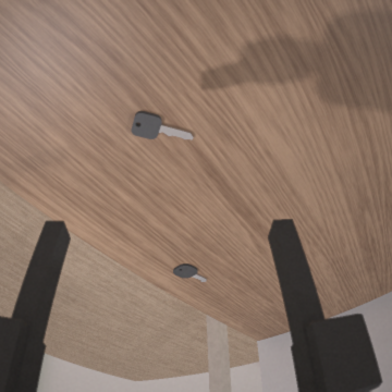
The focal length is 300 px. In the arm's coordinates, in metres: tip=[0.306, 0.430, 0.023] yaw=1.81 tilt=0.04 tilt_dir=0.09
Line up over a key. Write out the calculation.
Key: at (155, 126)
Where the gripper would land: (171, 104)
Error right in the picture: about -0.012 m
Error up in the picture: about -0.016 m
Picture right, in the arm's axes = (cos(yaw), sin(yaw)) = (cos(1.81), sin(1.81)) = (-0.237, 0.972)
Picture up, in the arm's axes = (-sin(yaw), cos(yaw)) = (-0.972, -0.237)
Move = error right * picture right + error up * picture up = -0.012 * (-0.237, 0.972) + (-0.016) * (-0.972, -0.237) = (0.018, -0.008) m
New position = tip + move = (0.306, 0.430) + (0.018, -0.008) = (0.324, 0.422) m
Length of the move = sqrt(0.018^2 + (-0.008)^2) = 0.01970 m
Lined up before moving (within 0.02 m)? 0.01970 < 0.02, so yes
